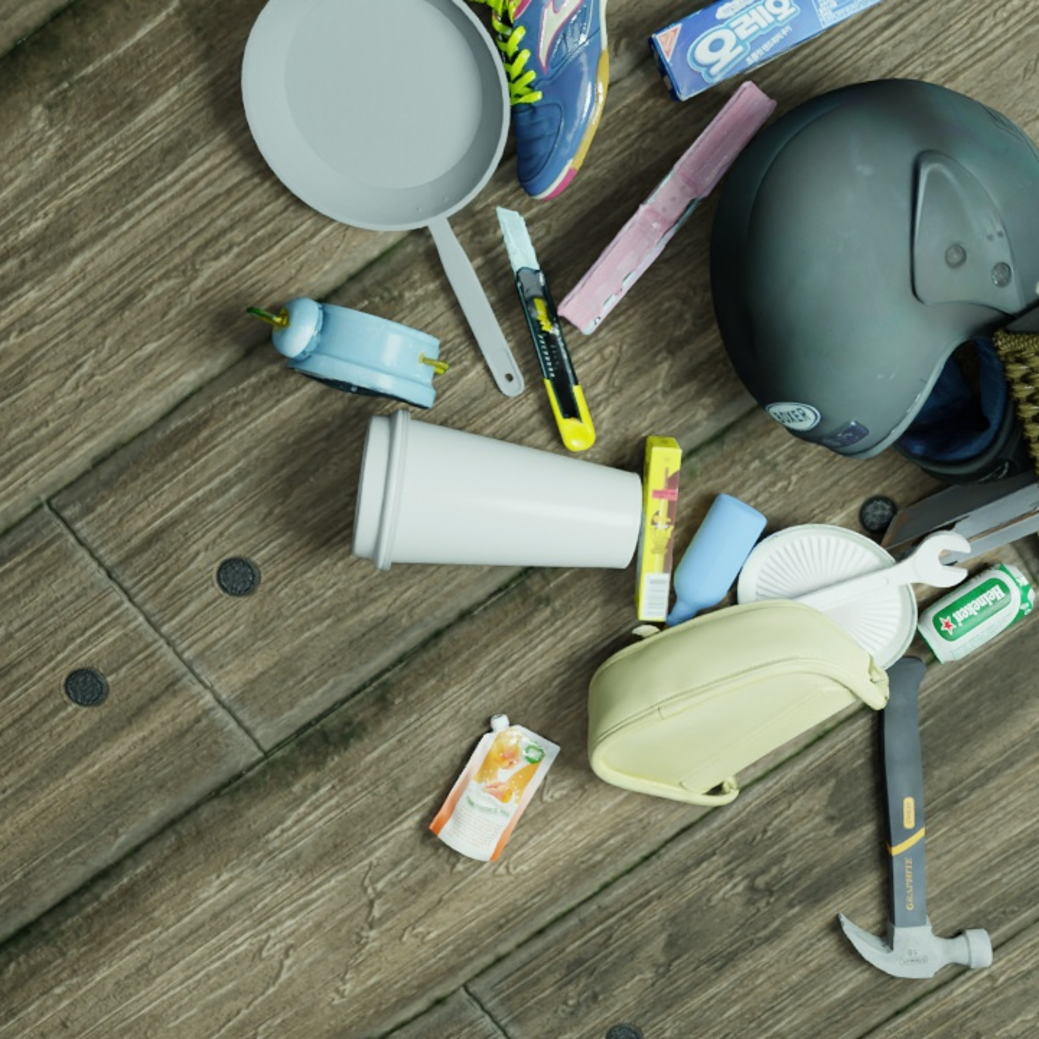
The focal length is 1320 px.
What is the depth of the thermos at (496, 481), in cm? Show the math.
Edge pixels: (359, 483), (642, 521)
Real span across the line of sight ≈ 23.3 cm
Apparent span = √((642 − 359)² + (521 − 483)²) = 286 px
Distance from the camera = focal length × real span / apparent span = 1320 × 23.3 / 286 = 107.5 cm
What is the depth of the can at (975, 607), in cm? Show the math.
Edge pixels: (928, 645), (1027, 576)
Real span across the line of sight ≈ 10.6 cm
Apparent span = √((1027 − 928)² + (645 − 576)²) = 121 px
Distance from the camera = focal length × real span / apparent span = 1320 × 10.6 / 121 = 115.6 cm
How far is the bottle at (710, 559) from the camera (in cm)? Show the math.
Edge pixels: (743, 502), (673, 626)
Real span across the line of sight ≈ 12.3 cm
Apparent span = √((743 − 673)² + (626 − 502)²) = 142 px
Distance from the camera = focal length × real span / apparent span = 1320 × 12.3 / 142 = 114.3 cm
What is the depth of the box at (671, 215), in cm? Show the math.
Edge pixels: (763, 91), (571, 326)
Real span across the line of sight ≈ 24.1 cm
Apparent span = √((763 − 571)² + (326 − 91)²) = 303 px
Distance from the camera = focal length × real span / apparent span = 1320 × 24.1 / 303 = 105.0 cm
